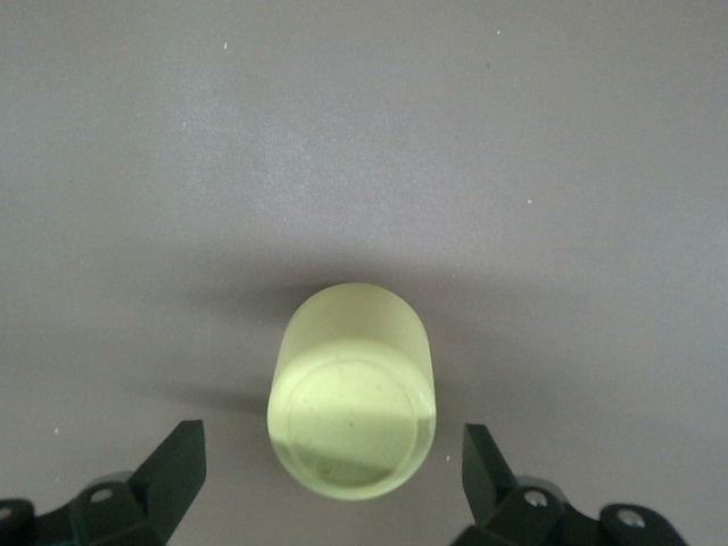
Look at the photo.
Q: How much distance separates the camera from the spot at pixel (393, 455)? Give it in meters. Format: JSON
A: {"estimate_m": 0.143}
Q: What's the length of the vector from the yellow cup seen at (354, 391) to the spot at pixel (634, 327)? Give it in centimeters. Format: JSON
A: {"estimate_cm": 16.4}
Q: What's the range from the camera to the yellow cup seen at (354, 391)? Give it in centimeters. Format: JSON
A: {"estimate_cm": 14.0}
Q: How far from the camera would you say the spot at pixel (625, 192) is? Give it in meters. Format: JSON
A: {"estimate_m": 0.217}
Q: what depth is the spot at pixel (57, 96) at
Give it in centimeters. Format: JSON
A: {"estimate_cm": 20.8}
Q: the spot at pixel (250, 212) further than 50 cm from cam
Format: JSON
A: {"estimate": false}
